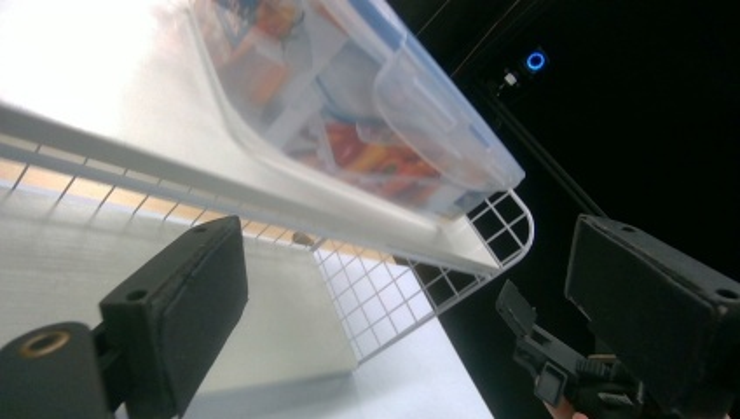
[INFO] measured depth of pixel x=105, y=86: 10.4 centimetres
[INFO] pixel x=342, y=273 depth (from camera): 50.3 centimetres
[INFO] camera-nearest of pixel x=341, y=65 and pixel x=550, y=241: Pixel x=341, y=65
[INFO] pixel x=662, y=212 z distance from camera: 106.4 centimetres
[INFO] excess range of pixel x=295, y=30 relative to pixel x=187, y=315: 5.7 centimetres
